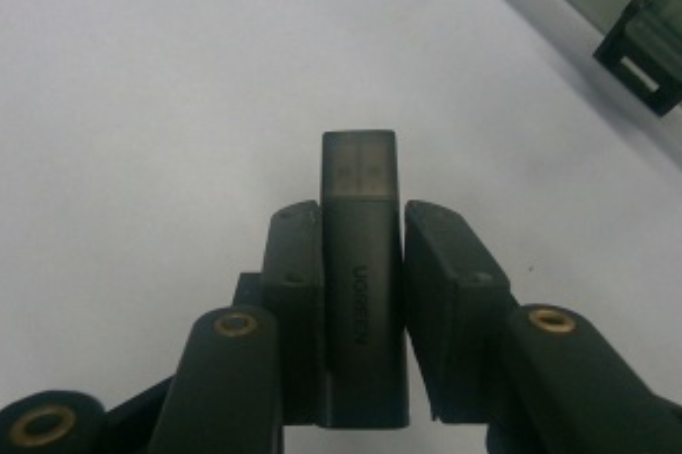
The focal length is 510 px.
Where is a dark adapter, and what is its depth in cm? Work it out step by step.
Pixel: (363, 403)
Edge pixels: (364, 132), (364, 426)
Size in the image = 426 - 132 = 294 px
Actual size ≈ 5.6 cm
Depth = focal length * actual size / size in the image = 510 * 5.6 / 294 = 9.7 cm
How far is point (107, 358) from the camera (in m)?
0.144
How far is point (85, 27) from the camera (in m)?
0.169
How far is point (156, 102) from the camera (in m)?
0.161
